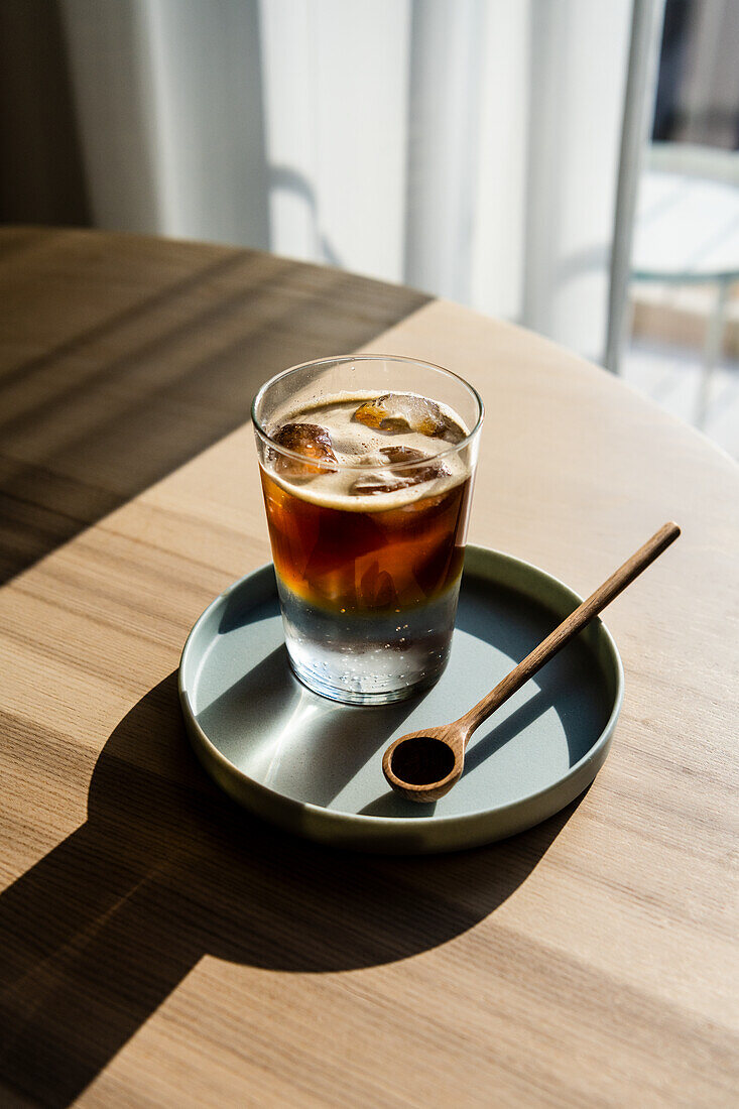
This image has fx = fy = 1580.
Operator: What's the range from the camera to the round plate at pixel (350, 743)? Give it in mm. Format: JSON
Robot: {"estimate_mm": 592}
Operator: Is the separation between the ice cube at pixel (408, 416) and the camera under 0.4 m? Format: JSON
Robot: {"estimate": false}
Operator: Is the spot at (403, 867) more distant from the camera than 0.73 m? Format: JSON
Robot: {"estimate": false}
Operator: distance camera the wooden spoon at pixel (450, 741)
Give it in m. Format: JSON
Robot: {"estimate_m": 0.575}
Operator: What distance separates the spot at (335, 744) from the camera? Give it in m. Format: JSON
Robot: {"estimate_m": 0.592}
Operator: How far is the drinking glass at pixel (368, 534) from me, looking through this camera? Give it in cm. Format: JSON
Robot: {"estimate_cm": 57.7}
